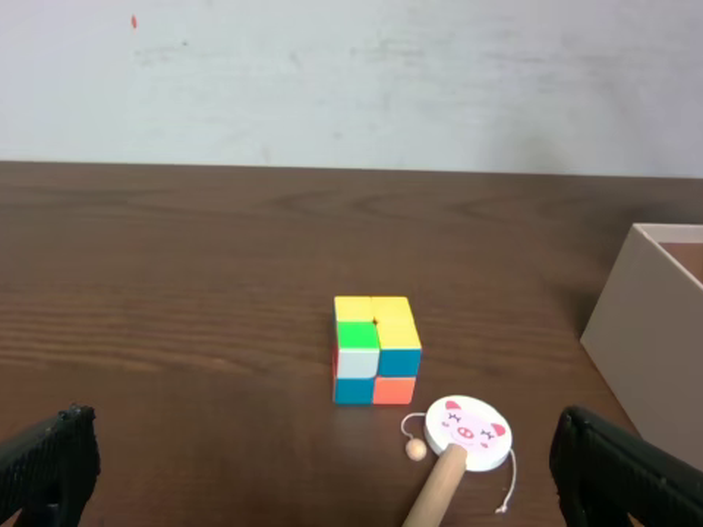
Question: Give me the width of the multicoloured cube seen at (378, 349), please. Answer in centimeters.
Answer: Approx. 5.0 cm.

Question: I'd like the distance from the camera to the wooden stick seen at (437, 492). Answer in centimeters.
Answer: Approx. 24.5 cm.

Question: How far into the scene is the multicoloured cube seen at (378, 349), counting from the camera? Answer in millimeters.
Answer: Approx. 279 mm.

